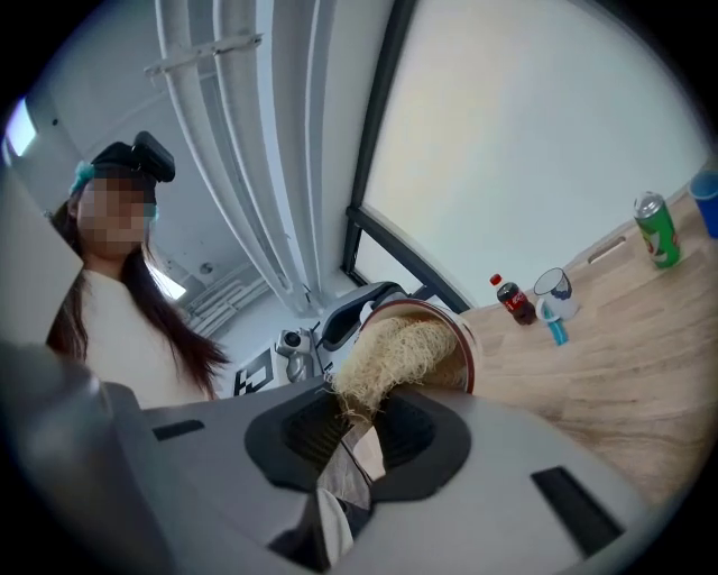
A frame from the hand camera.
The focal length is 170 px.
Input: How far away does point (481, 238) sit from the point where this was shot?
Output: 77.1 centimetres
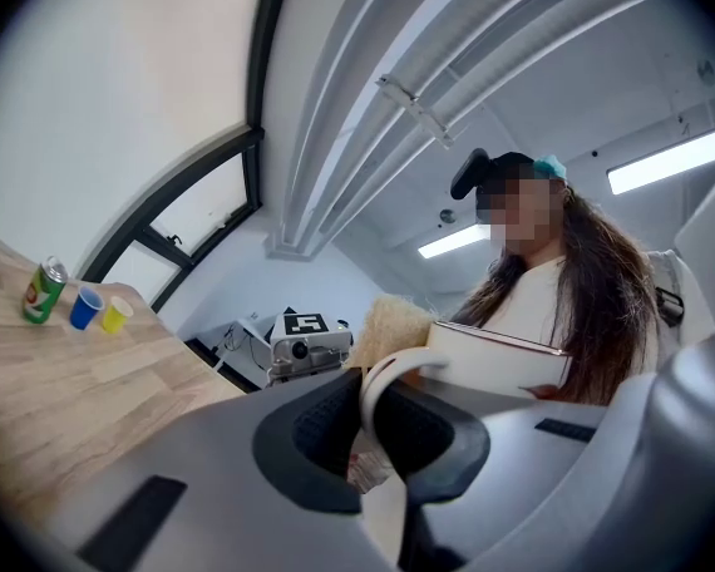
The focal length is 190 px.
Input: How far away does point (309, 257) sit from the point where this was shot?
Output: 268.1 centimetres
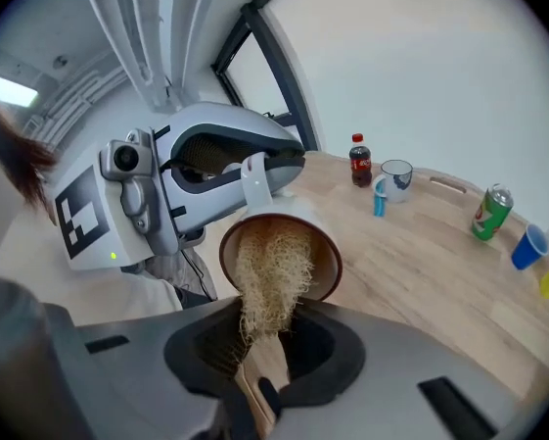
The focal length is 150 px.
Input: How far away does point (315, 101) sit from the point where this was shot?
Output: 84.3 centimetres
